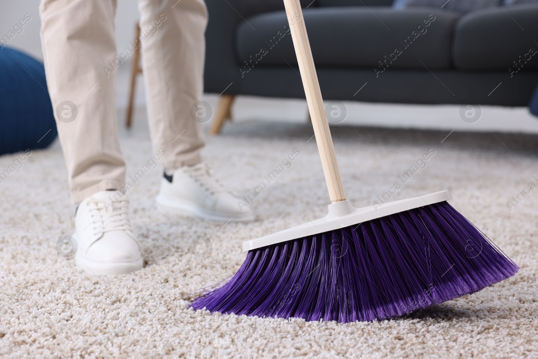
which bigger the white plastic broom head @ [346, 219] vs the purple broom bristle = purple broom bristle
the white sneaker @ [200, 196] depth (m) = 1.48
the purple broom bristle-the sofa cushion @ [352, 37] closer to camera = purple broom bristle
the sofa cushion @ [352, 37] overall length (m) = 0.63
